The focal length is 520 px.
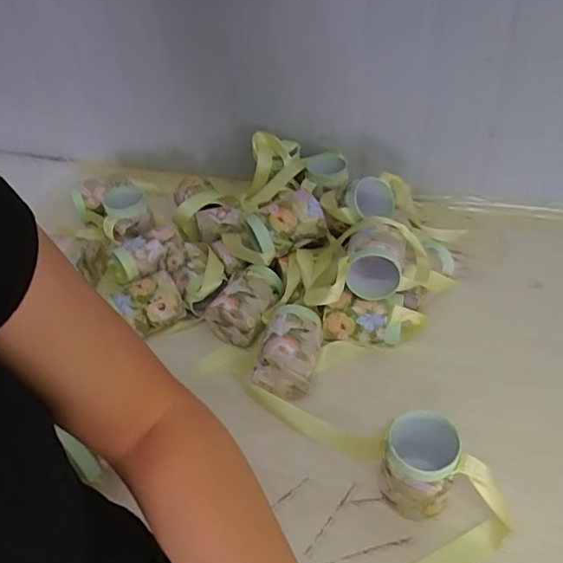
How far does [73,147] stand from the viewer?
1.09 meters

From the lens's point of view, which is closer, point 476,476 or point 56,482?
point 56,482

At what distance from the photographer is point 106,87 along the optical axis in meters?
1.01

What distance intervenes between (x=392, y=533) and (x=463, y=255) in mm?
440

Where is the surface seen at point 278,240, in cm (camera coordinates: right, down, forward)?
(-0.4, -5.5, 68.8)

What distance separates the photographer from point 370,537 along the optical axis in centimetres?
50.8

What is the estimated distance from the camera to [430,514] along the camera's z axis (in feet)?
1.67

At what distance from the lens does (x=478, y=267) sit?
0.77 meters

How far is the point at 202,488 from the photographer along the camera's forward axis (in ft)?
0.96

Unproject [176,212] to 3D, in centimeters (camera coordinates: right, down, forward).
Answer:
(-17.4, -11.4, 85.7)

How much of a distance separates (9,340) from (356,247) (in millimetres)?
454

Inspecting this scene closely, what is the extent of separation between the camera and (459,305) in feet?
2.36

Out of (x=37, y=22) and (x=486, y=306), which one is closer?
(x=486, y=306)

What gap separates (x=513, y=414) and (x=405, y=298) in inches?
7.33

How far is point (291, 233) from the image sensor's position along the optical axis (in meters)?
0.69

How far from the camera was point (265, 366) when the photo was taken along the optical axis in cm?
59.9

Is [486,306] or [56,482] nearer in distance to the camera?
[56,482]

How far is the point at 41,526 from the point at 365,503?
1.134 ft

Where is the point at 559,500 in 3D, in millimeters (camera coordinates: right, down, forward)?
(283, 222, 516)

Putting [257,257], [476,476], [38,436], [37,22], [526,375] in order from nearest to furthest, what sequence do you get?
[38,436] → [476,476] → [526,375] → [257,257] → [37,22]

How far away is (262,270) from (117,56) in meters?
0.55

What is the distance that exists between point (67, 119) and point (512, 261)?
0.90 metres

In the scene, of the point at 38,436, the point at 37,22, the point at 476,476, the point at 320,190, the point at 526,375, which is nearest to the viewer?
the point at 38,436
